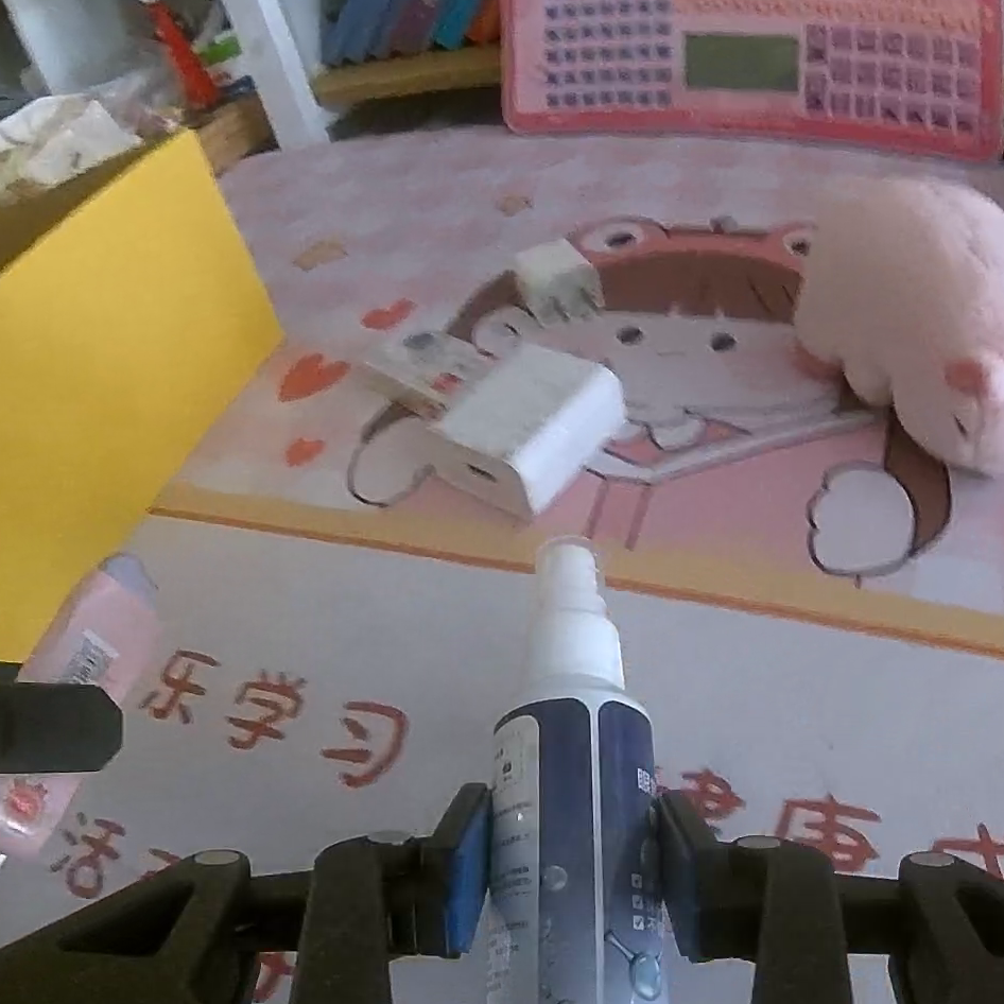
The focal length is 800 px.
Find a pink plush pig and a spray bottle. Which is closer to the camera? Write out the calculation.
Pink plush pig: pixel (946, 313), depth ≈ 19.1 cm
Spray bottle: pixel (567, 717), depth ≈ 13.7 cm
Comparison: 13.7 < 19.1
Answer: spray bottle
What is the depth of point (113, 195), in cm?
22.9
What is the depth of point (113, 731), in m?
0.15
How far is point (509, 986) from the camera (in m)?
0.11
